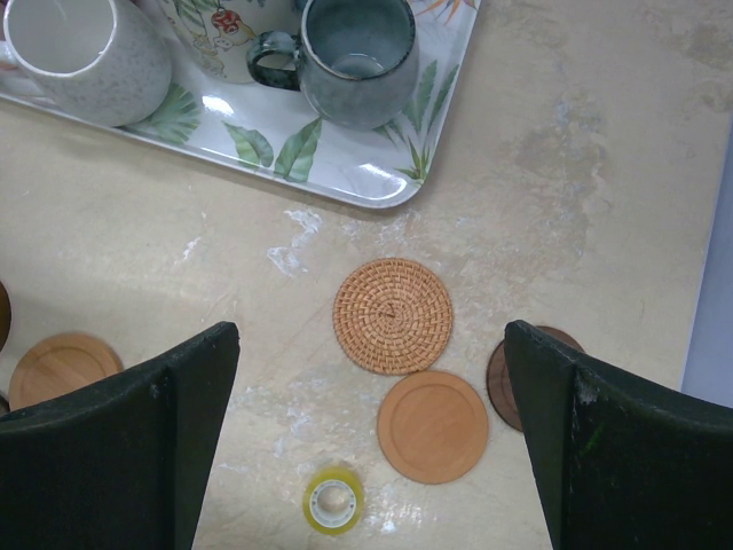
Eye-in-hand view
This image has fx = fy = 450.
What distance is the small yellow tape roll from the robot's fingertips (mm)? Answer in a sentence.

The small yellow tape roll lies roughly 263 millimetres from the fingertips.

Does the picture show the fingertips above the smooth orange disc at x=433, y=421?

Yes.

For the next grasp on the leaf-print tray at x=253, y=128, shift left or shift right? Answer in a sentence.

The leaf-print tray is positioned to the gripper's left.

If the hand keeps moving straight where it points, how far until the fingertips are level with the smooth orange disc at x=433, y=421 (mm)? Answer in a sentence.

The gripper's remaining advance to be level with the smooth orange disc at x=433, y=421 is 59 millimetres.

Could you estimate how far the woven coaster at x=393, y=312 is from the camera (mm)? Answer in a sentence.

The woven coaster at x=393, y=312 appears at a camera distance of 377 millimetres.

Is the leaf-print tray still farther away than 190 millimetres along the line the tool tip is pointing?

yes

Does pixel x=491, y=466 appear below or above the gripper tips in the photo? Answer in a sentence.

In the photo, pixel x=491, y=466 is below the gripper tips.

